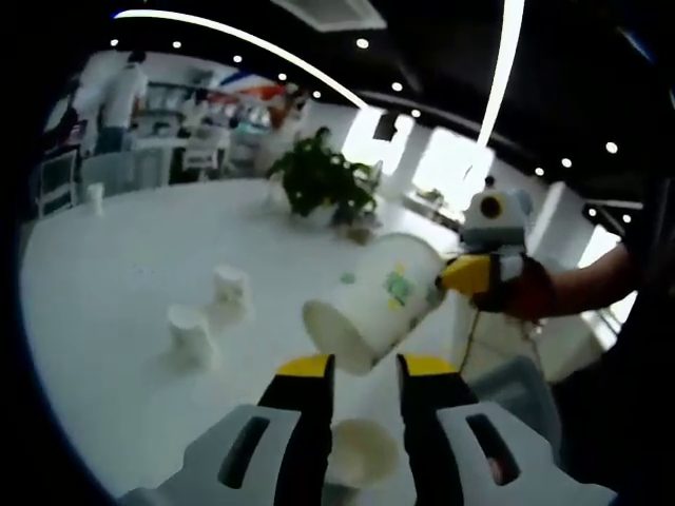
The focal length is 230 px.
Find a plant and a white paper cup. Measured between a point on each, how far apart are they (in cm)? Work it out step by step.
Plant: pixel (320, 178), depth ≈ 63.0 cm
White paper cup: pixel (362, 442), depth ≈ 14.9 cm
Offset across the image ≈ 41.9 cm
Depth offset = 63.0 - 14.9 = 48.1 cm
Distance = √(offset across the image² + depth offset²) = √(41.9² + 48.1²) = 63.8 cm
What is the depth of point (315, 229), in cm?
78.9
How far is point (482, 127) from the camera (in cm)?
329.7
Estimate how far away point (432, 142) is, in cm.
452.8
